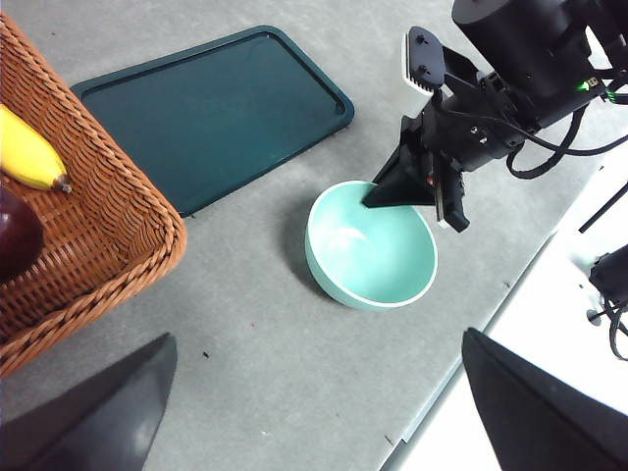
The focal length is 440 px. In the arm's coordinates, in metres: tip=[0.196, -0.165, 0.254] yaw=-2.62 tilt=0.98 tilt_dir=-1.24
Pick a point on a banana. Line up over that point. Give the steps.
Banana: pixel (29, 159)
Where the gripper would land: (231, 463)
Gap right in the image ~ -0.170 m
Gap up in the image ~ 0.178 m
Image right, in the arm's axes = (cos(yaw), sin(yaw)) = (cos(-2.62), sin(-2.62)) = (-0.867, -0.498)
Image up, in the arm's axes = (-sin(yaw), cos(yaw)) = (0.498, -0.867)
Move = gap right * image right + gap up * image up = -0.170 * (-0.867, -0.498) + 0.178 * (0.498, -0.867) = (0.236, -0.070) m
Goal = tip + move = (0.196, -0.165) + (0.236, -0.070) = (0.432, -0.235) m
Distance to move = sqrt(0.236**2 + (-0.070)**2) = 0.246 m
Lined up to begin with (within 0.02 m)? 0.246 >= 0.02, so no
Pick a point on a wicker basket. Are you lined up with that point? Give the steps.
Wicker basket: pixel (114, 233)
Where the gripper would land: (231, 463)
Gap right in the image ~ -0.111 m
Gap up in the image ~ 0.152 m
Image right, in the arm's axes = (cos(yaw), sin(yaw)) = (cos(-2.62), sin(-2.62)) = (-0.867, -0.498)
Image up, in the arm's axes = (-sin(yaw), cos(yaw)) = (0.498, -0.867)
Move = gap right * image right + gap up * image up = -0.111 * (-0.867, -0.498) + 0.152 * (0.498, -0.867) = (0.172, -0.077) m
Goal = tip + move = (0.196, -0.165) + (0.172, -0.077) = (0.368, -0.242) m
Distance to move = sqrt(0.172**2 + (-0.077)**2) = 0.188 m
Lined up (within 0.02 m)? 0.188 >= 0.02, so no
